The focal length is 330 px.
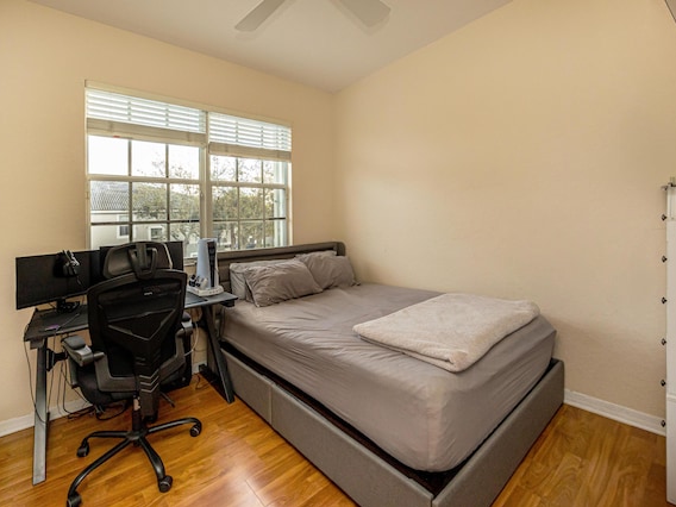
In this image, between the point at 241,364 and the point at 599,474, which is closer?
the point at 599,474

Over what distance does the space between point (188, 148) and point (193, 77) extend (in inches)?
24.5

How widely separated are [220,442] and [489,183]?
8.99 ft

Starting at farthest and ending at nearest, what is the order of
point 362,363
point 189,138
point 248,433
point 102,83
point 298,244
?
point 298,244
point 189,138
point 102,83
point 248,433
point 362,363

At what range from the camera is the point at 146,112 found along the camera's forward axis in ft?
9.23

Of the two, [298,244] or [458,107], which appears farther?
[298,244]

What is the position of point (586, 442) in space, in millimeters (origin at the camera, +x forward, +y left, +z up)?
(1992, -1506, -1145)

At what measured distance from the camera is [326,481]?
1.75 metres

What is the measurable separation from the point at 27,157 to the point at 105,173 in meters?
0.45

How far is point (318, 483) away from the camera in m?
1.74

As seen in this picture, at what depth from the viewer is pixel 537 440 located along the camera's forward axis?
2.01m

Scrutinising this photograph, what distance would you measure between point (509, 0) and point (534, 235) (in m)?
1.76

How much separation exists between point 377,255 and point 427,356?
7.22ft

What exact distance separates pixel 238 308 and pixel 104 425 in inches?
46.2

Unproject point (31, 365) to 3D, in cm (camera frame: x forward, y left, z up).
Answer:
(235, 214, -79)

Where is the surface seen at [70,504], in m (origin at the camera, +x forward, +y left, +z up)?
(1.59, 1.27, -1.20)

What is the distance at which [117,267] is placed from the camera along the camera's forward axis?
197 cm

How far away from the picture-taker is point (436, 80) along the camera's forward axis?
9.98ft

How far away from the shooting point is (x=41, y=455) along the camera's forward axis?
1903 mm

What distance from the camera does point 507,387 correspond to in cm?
171

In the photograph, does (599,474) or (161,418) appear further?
(161,418)

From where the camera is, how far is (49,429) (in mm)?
2284

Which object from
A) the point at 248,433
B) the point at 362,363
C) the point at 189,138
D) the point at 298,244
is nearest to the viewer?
the point at 362,363
